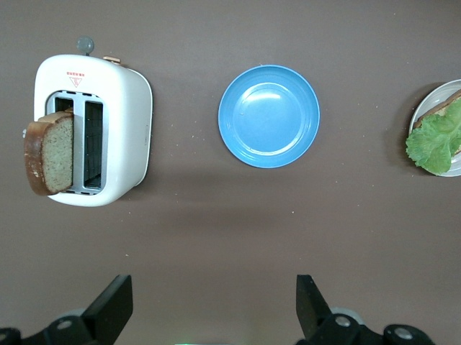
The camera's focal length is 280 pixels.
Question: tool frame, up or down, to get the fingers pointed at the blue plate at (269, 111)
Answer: up

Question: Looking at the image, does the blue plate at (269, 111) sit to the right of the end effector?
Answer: yes

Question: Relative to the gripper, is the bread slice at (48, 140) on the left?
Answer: yes

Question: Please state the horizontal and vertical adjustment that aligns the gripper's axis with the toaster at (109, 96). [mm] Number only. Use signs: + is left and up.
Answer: 164, 153

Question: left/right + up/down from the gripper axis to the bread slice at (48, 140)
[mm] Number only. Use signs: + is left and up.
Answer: 219, 90

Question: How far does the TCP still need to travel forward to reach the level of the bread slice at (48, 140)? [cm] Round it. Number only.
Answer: 19

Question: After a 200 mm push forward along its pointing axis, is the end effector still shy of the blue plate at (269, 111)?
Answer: yes

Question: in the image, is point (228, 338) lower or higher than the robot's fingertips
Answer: lower

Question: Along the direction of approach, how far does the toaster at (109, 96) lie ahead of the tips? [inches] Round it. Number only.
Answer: 9

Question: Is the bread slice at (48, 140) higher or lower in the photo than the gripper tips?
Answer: higher

